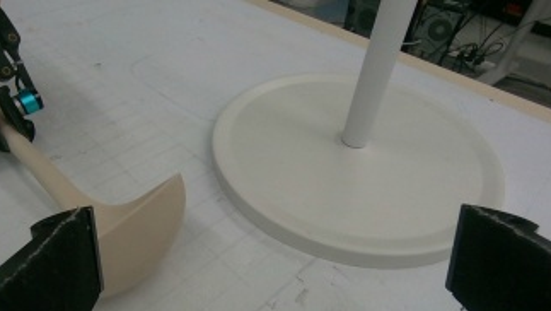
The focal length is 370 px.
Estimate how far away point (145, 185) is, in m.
0.252
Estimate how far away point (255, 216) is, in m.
0.228
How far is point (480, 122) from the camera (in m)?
0.316
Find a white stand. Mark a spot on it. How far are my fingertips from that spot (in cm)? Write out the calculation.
Where the fingertips would meet: pixel (262, 226), depth: about 11.2 cm
White stand: pixel (360, 205), depth: about 23.0 cm
Ahead = object depth - fingertip depth = 23.0 - 11.2 = 11.8 cm
Right of the fingertips: about 7.0 cm
Down from the fingertips: about -0.6 cm
Total distance = sqrt(ahead^2 + right^2 + down^2) = sqrt(11.8^2 + 7.0^2 + (-0.6)^2) = 13.7 cm
